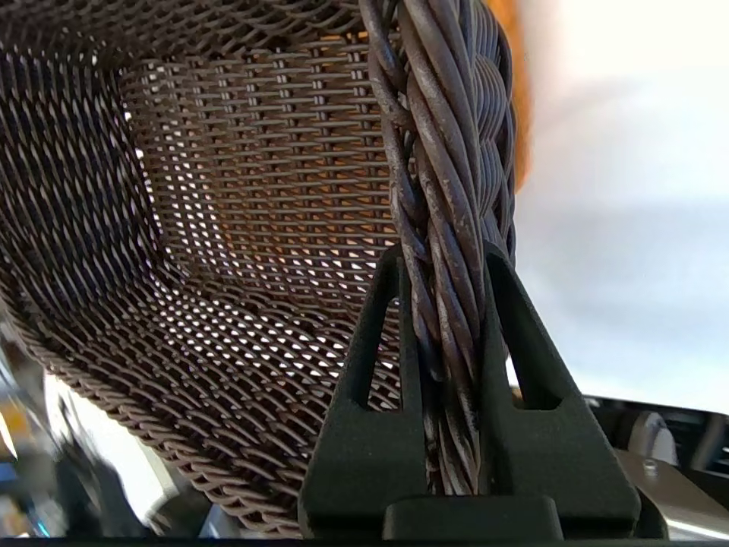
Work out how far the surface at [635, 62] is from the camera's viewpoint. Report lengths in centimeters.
28.1

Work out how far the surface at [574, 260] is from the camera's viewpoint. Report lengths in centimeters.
33.2

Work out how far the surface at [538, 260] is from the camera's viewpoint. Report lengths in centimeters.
34.9

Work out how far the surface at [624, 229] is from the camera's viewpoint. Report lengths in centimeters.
30.5

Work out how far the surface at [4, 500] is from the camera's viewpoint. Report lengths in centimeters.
101.8

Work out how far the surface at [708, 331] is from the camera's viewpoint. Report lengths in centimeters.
28.6

